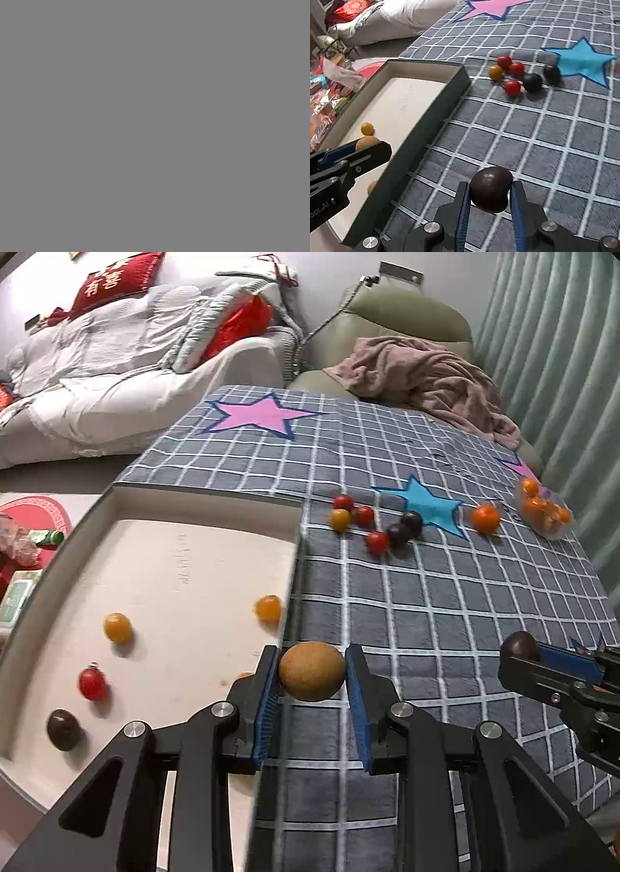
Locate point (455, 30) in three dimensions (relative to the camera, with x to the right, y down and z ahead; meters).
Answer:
(-0.028, -0.222, 0.447)

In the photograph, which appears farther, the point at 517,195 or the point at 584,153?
the point at 584,153

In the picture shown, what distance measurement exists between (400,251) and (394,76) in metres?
0.395

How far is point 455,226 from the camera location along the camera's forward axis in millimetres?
76

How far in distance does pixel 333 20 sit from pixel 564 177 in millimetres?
3025

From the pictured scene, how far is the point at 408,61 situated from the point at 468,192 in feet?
1.063

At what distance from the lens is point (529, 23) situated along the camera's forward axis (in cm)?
36.4

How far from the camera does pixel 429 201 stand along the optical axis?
0.216 m

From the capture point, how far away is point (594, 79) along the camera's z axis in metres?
0.232

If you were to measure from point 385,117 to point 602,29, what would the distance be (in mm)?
421

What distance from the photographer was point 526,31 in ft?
1.140

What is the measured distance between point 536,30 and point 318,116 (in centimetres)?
76.7

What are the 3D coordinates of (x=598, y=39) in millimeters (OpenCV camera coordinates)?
(223, -153, 275)

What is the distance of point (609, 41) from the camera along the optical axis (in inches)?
10.36

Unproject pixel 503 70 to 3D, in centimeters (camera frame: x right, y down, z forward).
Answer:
(5.5, -8.2, 29.4)

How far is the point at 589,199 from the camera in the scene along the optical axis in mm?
156

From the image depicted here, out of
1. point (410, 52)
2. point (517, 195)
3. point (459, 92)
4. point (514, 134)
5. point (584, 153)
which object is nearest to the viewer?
point (517, 195)

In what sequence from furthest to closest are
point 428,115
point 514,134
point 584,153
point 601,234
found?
point 428,115, point 514,134, point 584,153, point 601,234

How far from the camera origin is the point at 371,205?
205 mm

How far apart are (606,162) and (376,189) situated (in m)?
0.249

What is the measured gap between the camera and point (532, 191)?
0.598 feet

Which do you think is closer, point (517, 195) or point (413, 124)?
point (517, 195)

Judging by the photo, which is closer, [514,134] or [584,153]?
[584,153]
